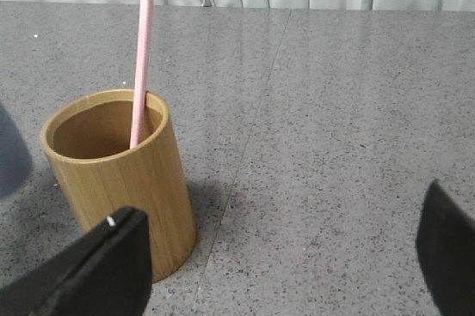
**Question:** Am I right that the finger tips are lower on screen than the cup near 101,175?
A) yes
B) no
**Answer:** A

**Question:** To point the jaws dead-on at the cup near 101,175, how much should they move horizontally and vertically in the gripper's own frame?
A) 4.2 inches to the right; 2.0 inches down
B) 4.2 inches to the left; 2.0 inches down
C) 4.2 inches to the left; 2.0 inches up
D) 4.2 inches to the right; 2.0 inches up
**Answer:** B

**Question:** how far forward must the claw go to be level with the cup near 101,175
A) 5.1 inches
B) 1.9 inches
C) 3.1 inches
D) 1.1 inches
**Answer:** A

